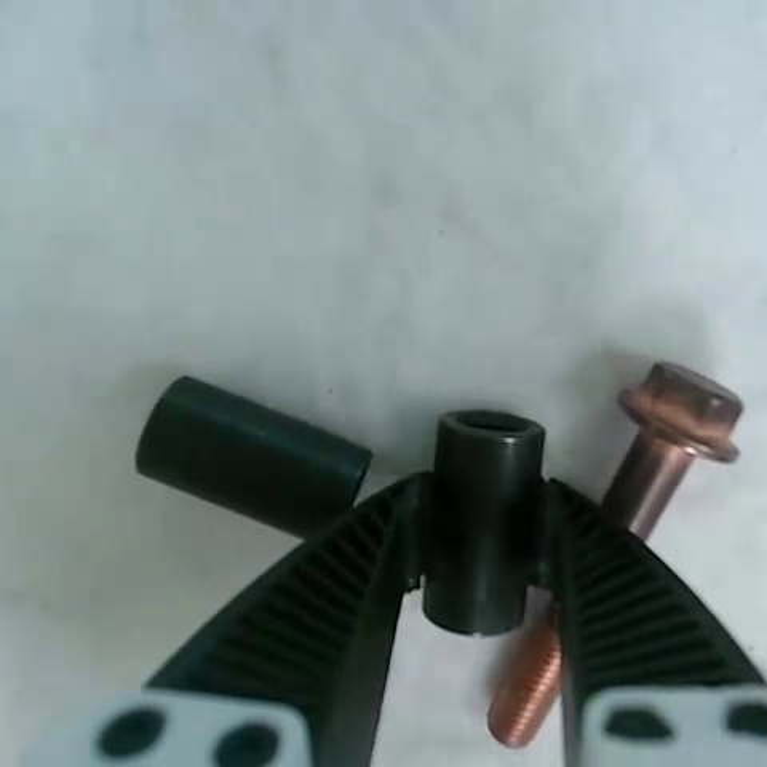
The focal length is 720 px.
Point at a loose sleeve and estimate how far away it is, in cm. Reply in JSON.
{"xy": [251, 456], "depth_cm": 13.3}
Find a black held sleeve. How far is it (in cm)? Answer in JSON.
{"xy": [484, 536], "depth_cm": 12.7}
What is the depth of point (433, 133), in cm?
12.7
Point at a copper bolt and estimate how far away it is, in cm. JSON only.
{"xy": [663, 449], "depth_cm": 12.8}
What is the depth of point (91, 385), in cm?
14.2
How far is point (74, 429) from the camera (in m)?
0.144
